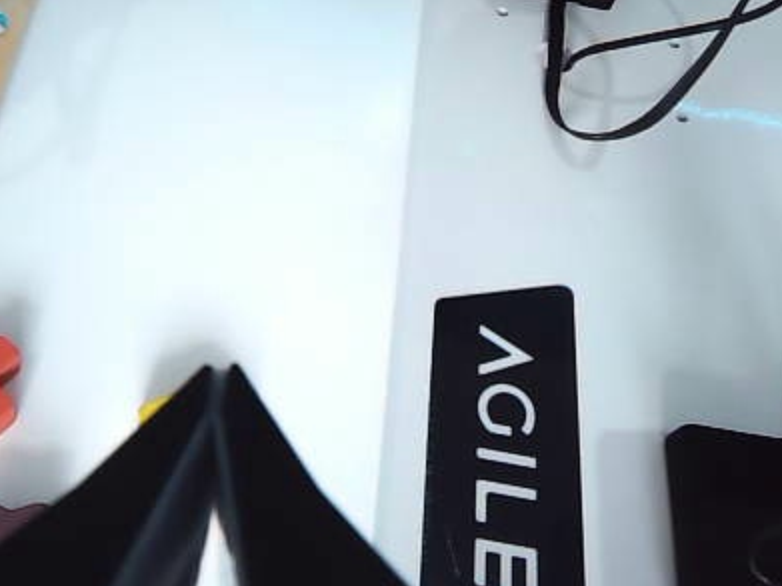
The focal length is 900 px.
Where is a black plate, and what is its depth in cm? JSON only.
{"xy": [503, 441], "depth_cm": 48.5}
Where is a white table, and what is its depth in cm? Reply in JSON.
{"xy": [215, 75], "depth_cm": 50.1}
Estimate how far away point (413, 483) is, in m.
0.46
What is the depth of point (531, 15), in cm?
65.8
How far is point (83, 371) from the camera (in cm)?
40.0
